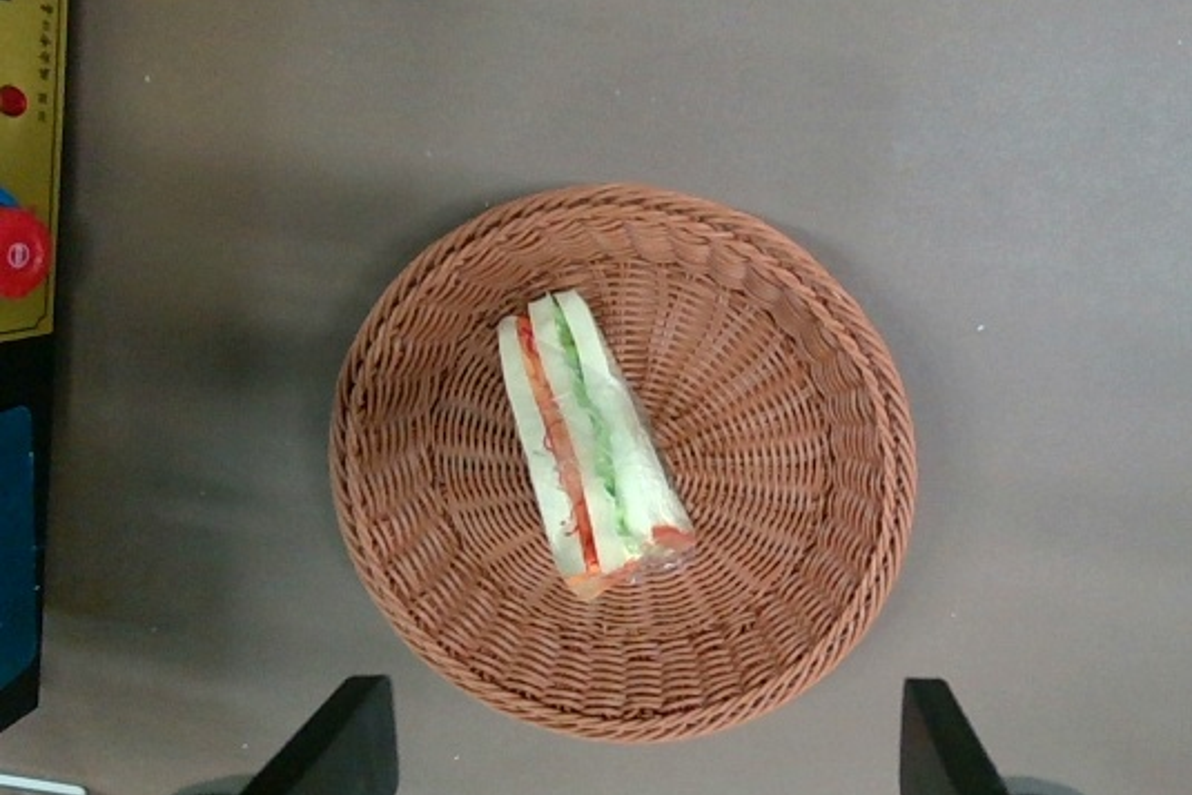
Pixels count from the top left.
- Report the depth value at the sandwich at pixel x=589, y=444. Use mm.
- 395mm
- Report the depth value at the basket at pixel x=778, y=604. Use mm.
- 475mm
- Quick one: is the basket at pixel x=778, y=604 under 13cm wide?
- no
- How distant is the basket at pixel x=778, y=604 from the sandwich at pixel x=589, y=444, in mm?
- 152mm
